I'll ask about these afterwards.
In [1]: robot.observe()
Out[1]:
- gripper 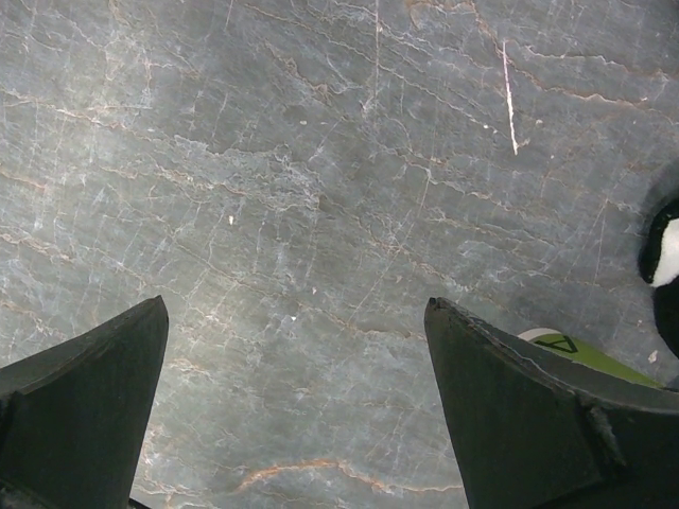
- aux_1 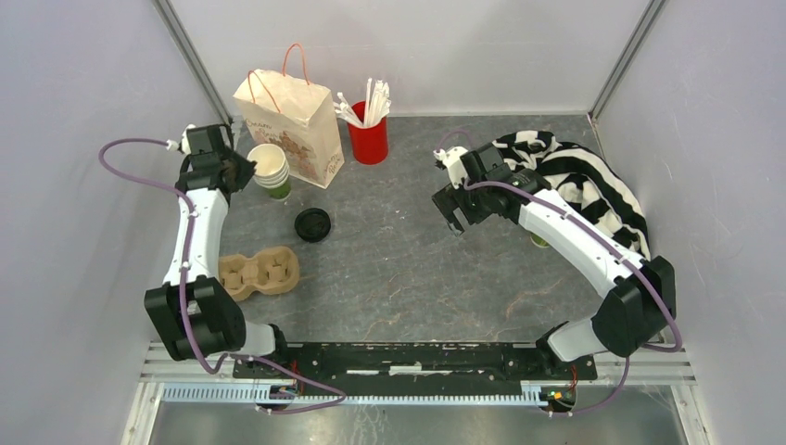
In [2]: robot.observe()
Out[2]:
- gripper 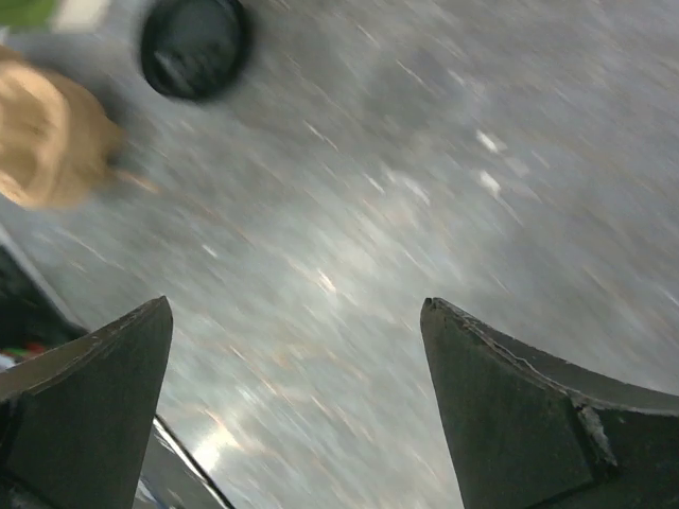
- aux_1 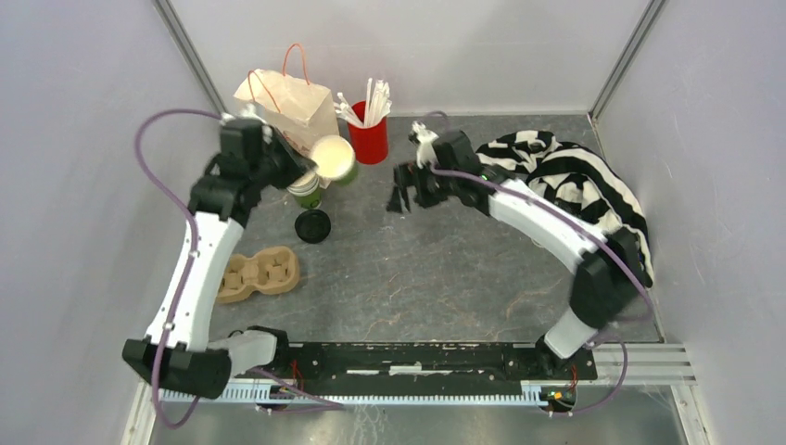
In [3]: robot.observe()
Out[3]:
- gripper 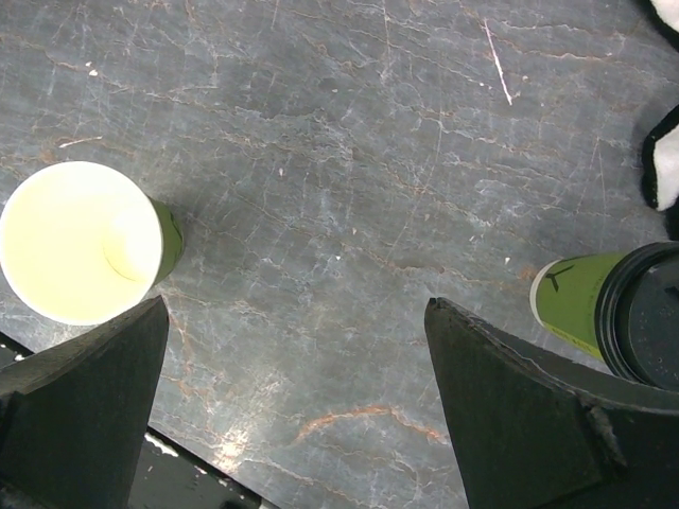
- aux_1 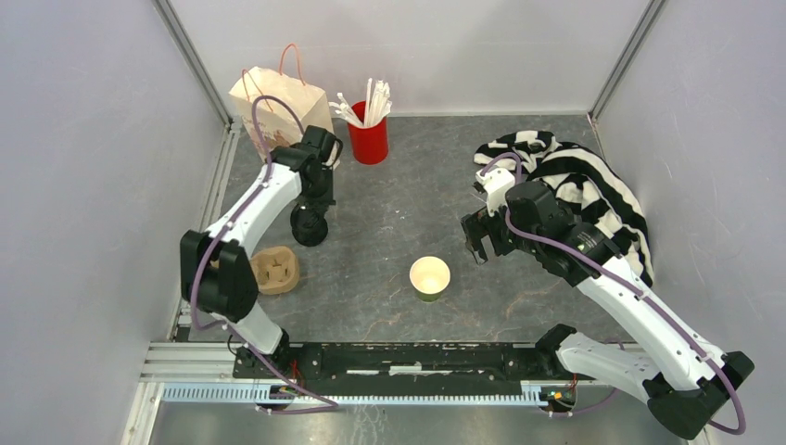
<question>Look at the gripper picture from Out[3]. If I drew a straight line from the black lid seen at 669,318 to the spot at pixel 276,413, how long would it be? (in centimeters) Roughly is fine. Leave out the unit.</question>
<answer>26</answer>
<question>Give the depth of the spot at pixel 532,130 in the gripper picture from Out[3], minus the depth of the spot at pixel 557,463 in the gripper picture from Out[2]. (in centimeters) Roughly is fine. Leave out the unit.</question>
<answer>30</answer>
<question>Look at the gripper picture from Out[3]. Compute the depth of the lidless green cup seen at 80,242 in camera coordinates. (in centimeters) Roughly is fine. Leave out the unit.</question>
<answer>24</answer>
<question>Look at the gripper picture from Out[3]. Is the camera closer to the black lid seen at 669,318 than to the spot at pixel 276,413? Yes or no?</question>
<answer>yes</answer>
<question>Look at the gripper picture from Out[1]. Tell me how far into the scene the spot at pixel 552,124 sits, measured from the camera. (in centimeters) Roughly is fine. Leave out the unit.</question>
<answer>30</answer>
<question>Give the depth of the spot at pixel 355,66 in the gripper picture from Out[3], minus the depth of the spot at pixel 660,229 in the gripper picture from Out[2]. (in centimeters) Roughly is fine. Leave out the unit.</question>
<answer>9</answer>
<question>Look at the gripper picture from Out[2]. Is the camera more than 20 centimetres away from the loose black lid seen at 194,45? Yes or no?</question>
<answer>yes</answer>
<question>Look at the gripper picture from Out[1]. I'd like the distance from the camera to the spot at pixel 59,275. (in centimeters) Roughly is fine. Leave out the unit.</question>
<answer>28</answer>
